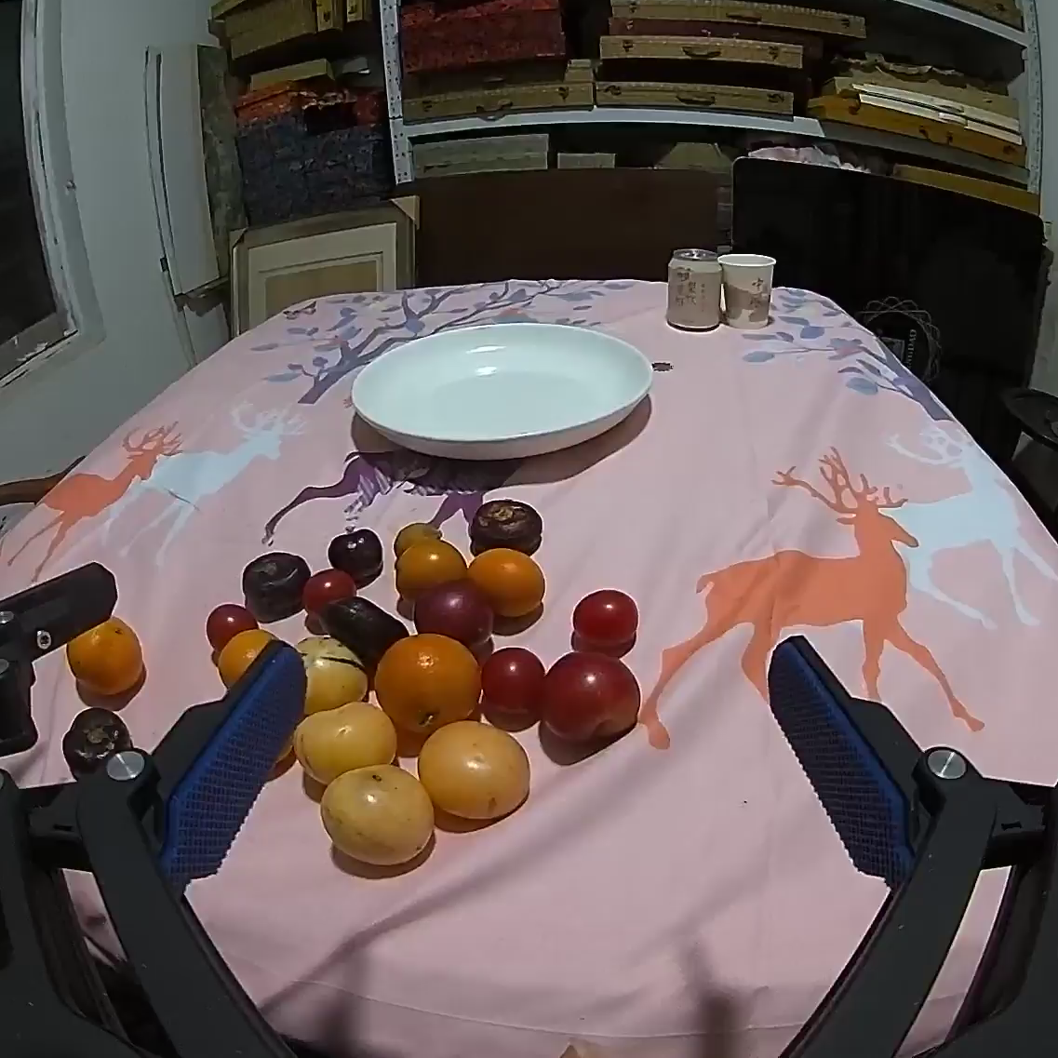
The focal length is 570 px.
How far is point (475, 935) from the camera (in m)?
0.151
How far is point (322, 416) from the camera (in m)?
0.506
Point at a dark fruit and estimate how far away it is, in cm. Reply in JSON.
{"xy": [507, 522], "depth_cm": 33.2}
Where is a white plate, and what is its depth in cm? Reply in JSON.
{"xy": [491, 392], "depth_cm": 51.8}
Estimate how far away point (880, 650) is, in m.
0.248
